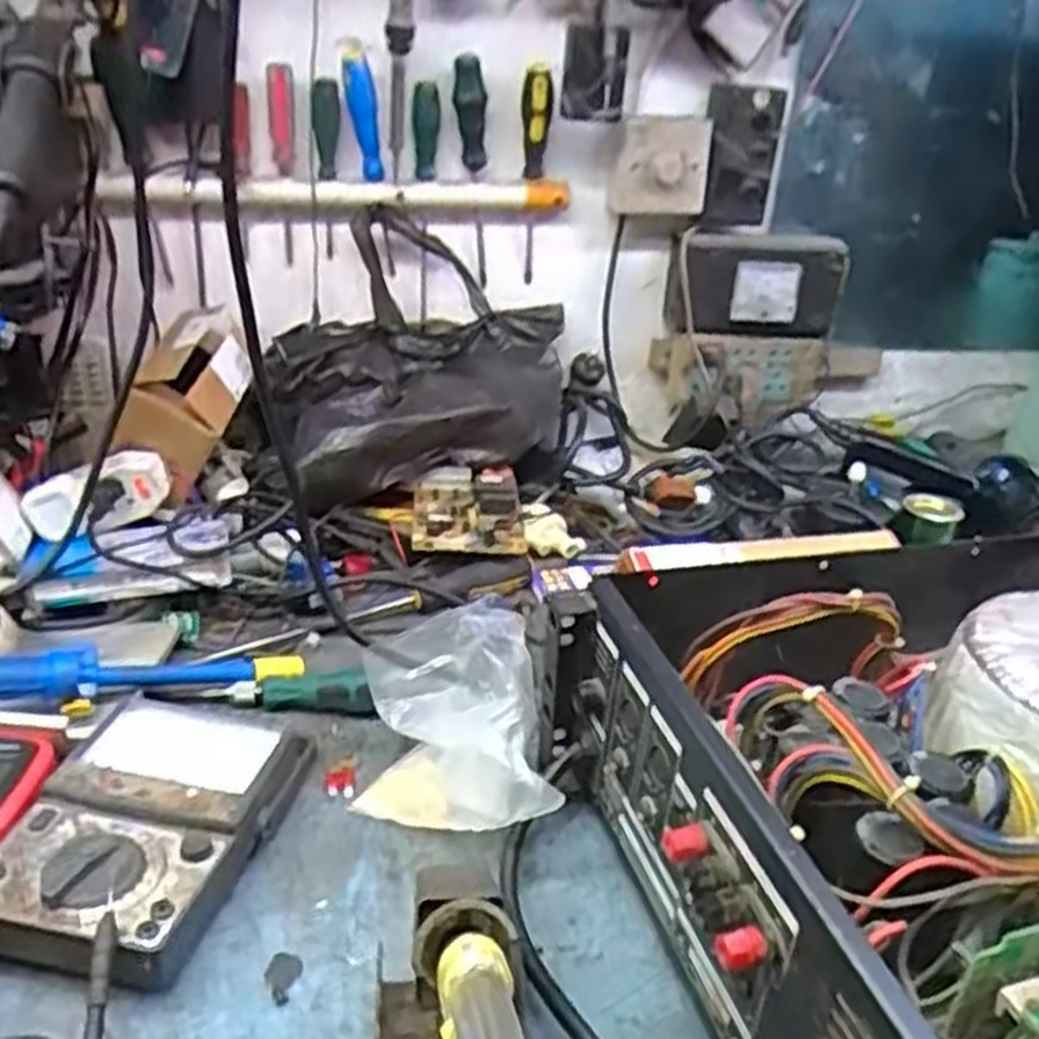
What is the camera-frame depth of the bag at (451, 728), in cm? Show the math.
Edge pixels: (474, 601), (474, 832)
Real span parallel to the image plane ≈ 13.8 cm
Apparent span = 832 − 601 = 231 px
Focal length ≈ 980 px
Distance from the camera = focal length × real span / apparent span = 980 × 13.8 / 231 = 58.5 cm
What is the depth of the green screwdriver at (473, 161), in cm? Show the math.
Edge pixels: (479, 60), (479, 282)
Real span parallel to the image plane ≈ 20.3 cm
Apparent span = 282 − 60 = 222 px
Distance from the camera = focal length × real span / apparent span = 980 × 20.3 / 222 = 89.6 cm
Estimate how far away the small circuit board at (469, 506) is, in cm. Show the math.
Edge pixels: (412, 511), (523, 511)
Real span parallel to the image plane ≈ 9.7 cm
Apparent span = 523 − 412 = 111 px
Distance from the camera = focal length × real span / apparent span = 980 × 9.7 / 111 = 85.6 cm
